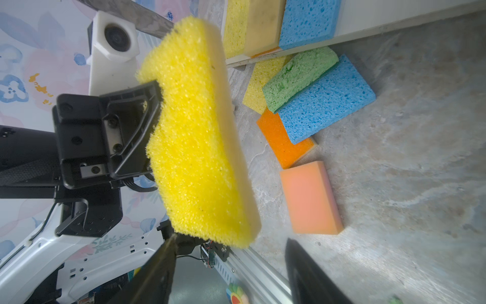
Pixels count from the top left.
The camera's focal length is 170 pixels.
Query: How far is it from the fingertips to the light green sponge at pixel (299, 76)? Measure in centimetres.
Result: approximately 26.3 centimetres
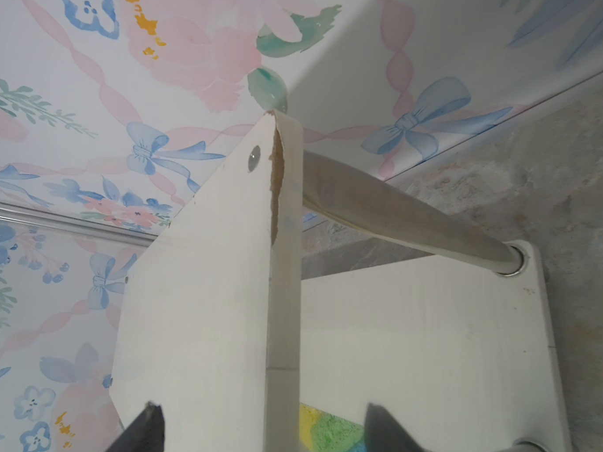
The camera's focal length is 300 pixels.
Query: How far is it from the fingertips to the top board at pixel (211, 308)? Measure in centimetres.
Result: approximately 7.7 centimetres
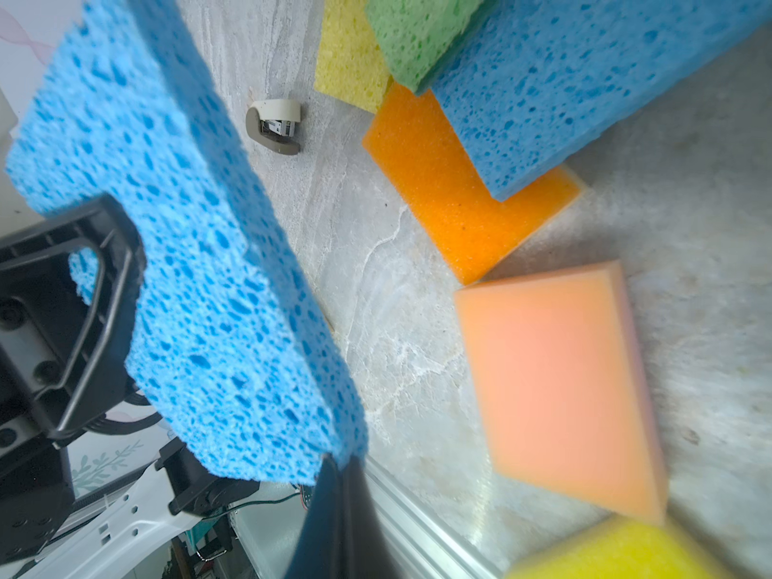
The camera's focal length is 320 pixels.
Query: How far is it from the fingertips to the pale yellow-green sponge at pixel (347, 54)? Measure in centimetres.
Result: approximately 23.7 centimetres
